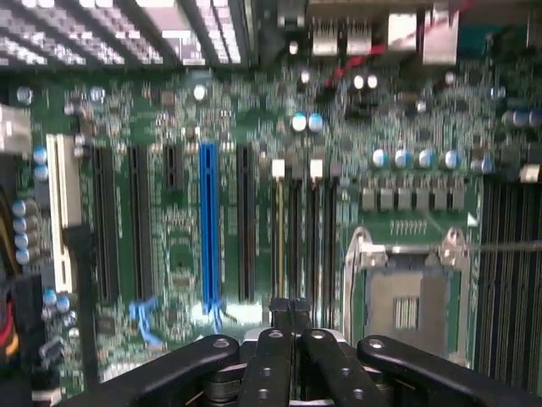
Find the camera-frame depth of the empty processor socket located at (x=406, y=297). 0.199 meters
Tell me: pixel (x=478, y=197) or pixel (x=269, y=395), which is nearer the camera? pixel (x=269, y=395)
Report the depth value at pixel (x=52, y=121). 0.191 meters
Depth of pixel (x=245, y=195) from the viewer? 0.188 meters
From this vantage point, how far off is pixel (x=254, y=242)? 0.197 meters
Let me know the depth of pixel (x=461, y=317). 0.201 meters
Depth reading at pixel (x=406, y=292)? 0.199 meters
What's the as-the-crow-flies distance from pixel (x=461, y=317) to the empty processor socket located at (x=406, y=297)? 0.037 meters
